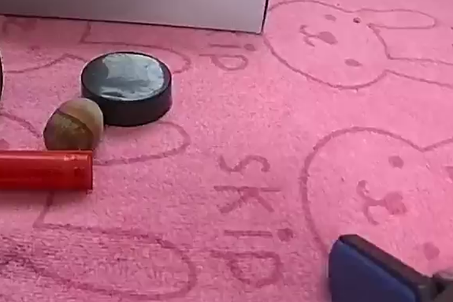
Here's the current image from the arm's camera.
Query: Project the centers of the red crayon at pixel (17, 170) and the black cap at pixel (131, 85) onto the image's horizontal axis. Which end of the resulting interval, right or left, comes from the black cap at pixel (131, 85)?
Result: right
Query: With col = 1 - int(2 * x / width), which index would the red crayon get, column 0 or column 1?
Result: column 1
